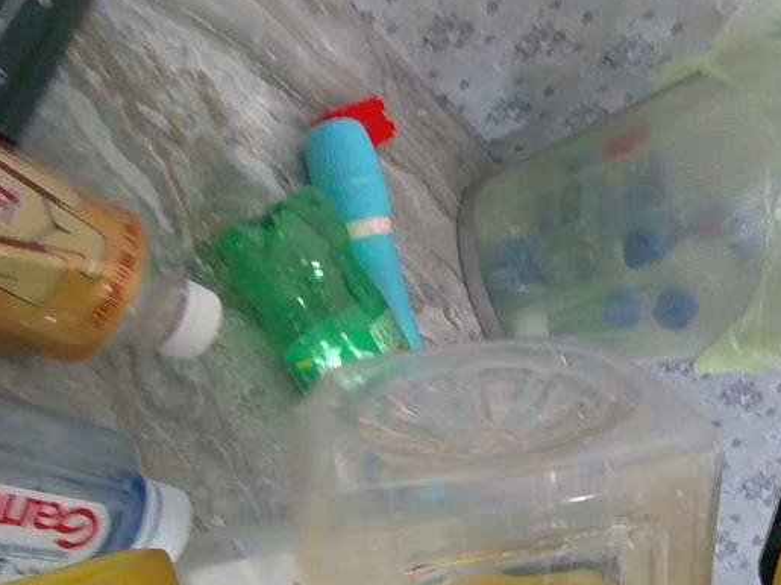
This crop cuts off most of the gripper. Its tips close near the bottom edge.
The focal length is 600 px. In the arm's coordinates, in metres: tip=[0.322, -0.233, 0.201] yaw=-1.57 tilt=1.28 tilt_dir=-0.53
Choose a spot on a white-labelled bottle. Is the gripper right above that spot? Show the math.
White-labelled bottle: at (47, 514)
Going straight down, the gripper lands: below the image
Error right in the image: about -0.007 m
Error up in the image: about 0.026 m
Image right, in the arm's axes = (cos(yaw), sin(yaw)) = (cos(-1.57), sin(-1.57)) = (0.001, -1.000)
Image up, in the arm's axes = (-sin(yaw), cos(yaw)) = (1.000, 0.001)
Move = error right * image right + error up * image up = -0.007 * (0.001, -1.000) + 0.026 * (1.000, 0.001) = (0.026, 0.007) m
Goal = tip + move = (0.322, -0.233) + (0.026, 0.007) = (0.348, -0.226) m
Distance to move = sqrt(0.026^2 + 0.007^2) = 0.027 m
Lined up (within 0.02 m)? 0.027 >= 0.02, so no
